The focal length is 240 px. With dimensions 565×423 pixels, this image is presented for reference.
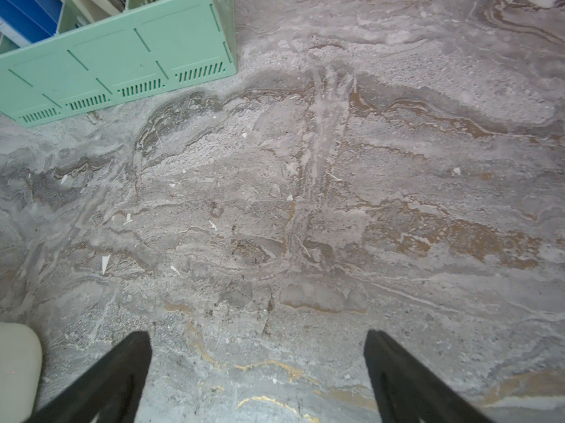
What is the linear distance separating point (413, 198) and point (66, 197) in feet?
1.271

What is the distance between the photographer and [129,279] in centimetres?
22.8

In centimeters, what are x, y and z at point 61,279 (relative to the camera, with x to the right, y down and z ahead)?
(-24.4, 7.0, 23.9)

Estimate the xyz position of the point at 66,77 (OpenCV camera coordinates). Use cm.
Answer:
(-25.3, -14.6, 24.9)

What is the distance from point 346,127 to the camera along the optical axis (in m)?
0.246

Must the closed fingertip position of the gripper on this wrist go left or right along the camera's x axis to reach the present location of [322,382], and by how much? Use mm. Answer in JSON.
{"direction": "right", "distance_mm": 39}

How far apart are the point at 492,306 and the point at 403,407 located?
0.157 meters

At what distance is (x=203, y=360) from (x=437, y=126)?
11.42 inches

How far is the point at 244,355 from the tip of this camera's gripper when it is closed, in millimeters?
123

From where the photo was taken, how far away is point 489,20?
0.259 metres

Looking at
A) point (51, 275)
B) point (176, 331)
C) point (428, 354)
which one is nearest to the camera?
point (428, 354)

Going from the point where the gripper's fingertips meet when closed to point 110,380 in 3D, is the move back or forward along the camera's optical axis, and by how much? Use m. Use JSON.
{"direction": "back", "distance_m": 0.028}

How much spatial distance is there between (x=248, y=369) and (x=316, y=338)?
0.062 meters

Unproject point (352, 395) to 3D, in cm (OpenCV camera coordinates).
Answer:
(5.1, 12.8, 18.4)

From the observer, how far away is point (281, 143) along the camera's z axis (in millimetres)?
250

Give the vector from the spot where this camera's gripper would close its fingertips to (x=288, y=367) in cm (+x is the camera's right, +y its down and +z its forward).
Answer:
(1.3, 6.7, 9.8)

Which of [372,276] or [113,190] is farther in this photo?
[113,190]

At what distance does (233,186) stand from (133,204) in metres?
0.119

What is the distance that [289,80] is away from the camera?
272 mm

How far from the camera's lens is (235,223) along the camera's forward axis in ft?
0.760

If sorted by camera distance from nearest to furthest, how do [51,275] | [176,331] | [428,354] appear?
[428,354] < [176,331] < [51,275]

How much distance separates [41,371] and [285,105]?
1.170 feet

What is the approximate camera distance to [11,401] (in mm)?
189

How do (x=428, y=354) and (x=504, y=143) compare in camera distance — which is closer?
(x=428, y=354)

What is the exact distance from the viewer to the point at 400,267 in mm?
205

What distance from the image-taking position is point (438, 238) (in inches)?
8.18
